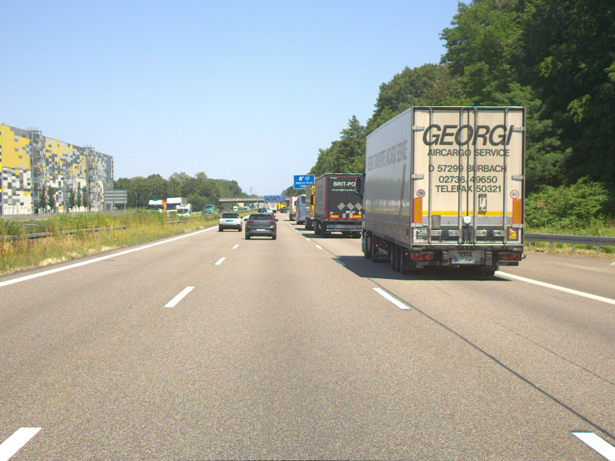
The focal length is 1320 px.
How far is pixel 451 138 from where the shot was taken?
28965 mm

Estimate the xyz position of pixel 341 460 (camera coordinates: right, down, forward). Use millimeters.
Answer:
(207, 1385, 7982)

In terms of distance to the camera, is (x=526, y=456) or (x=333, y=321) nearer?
(x=526, y=456)

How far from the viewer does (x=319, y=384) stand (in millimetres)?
11473

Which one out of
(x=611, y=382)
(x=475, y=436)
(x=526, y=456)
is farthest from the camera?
(x=611, y=382)

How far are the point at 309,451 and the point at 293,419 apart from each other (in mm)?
1315

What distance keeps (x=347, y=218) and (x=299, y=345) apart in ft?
214

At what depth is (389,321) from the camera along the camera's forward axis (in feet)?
59.5

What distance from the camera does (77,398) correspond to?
10.5 metres

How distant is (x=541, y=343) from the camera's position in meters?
15.3

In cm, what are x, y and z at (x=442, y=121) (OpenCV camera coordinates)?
(297, -238, 2893)

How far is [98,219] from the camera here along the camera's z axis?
58374 mm

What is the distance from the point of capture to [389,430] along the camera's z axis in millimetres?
9080

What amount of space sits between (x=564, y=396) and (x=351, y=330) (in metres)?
6.06

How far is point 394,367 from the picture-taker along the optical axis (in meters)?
12.7

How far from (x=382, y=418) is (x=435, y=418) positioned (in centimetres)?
46

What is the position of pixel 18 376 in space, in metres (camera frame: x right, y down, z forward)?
(-2.65, 1.33, 12.04)

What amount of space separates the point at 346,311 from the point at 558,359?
21.4 ft

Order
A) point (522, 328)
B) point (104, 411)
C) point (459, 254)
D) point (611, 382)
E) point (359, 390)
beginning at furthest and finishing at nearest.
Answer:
point (459, 254) → point (522, 328) → point (611, 382) → point (359, 390) → point (104, 411)

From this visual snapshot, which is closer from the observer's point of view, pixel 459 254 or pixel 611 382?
pixel 611 382

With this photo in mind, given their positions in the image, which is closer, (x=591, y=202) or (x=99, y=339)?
(x=99, y=339)

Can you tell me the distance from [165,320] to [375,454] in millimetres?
10207

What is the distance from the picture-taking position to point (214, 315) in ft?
62.6
